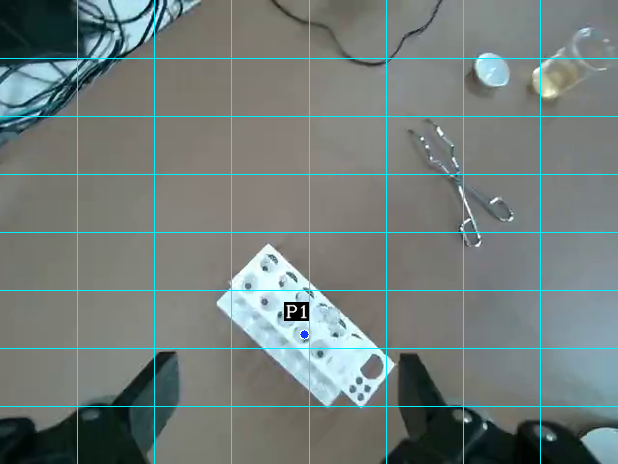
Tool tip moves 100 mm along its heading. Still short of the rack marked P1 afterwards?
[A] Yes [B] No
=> [A]
